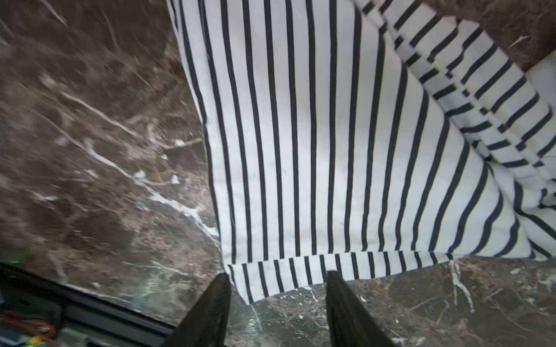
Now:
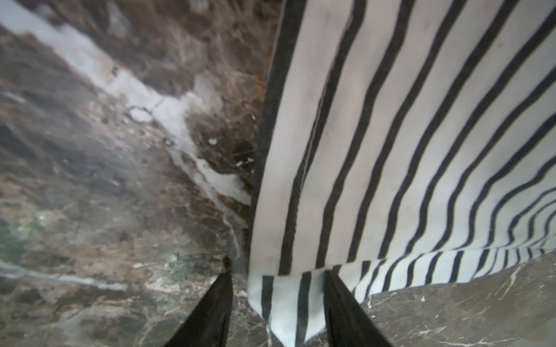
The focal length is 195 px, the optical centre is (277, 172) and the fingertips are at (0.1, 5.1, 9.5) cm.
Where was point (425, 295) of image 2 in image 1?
[362, 295]
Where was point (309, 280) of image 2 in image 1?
[262, 266]
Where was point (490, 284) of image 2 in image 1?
[434, 291]
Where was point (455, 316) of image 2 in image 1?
[423, 325]
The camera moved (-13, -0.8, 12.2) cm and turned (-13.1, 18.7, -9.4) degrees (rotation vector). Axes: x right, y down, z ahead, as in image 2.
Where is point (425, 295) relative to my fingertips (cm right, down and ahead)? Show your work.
Same point in image 1: (362, 295)
Lens distortion: small
With the camera's turn undone = (362, 295) rotated by (13.1, -18.7, 9.4) degrees = (275, 239)
Shift in x = 275 - 425 = -150 px
Pixels from centre = 275 - 277 = -2 px
Depth = (focal length * move right - pixels from centre * move ahead) / shift = (195 * (-13) - (-2) * 12.2) / (-150) = (-2535 - (-24.4)) / (-150) = -2510.6 / (-150) = 16.7 cm
Right of the camera: about 12.7 cm
Down from the camera: about 9.8 cm
From the fingertips = (right, down, depth) - fingertips = (12.7, 9.8, 16.7) - (0.1, 5.1, 9.5) = (12.6, 4.7, 7.2) cm
If I closed now, would that point be between the fingertips? no
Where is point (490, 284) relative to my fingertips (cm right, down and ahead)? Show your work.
Same point in image 1: (434, 291)
Lens distortion: small
With the camera's turn undone = (434, 291) rotated by (13.1, -18.7, 9.4) degrees = (327, 237)
Shift in x = 327 - 490 = -163 px
Pixels from centre = 327 - 277 = 50 px
Depth = (focal length * move right - pixels from centre * move ahead) / shift = (195 * (-13) - 50 * 12.2) / (-163) = (-2535 - 610) / (-163) = -3145 / (-163) = 19.3 cm
Right of the camera: about 21.2 cm
Down from the camera: about 10.5 cm
From the fingertips = (right, down, depth) - fingertips = (21.2, 10.5, 19.3) - (0.1, 5.1, 9.5) = (21.1, 5.4, 9.8) cm
If I closed now, would that point be between the fingertips? no
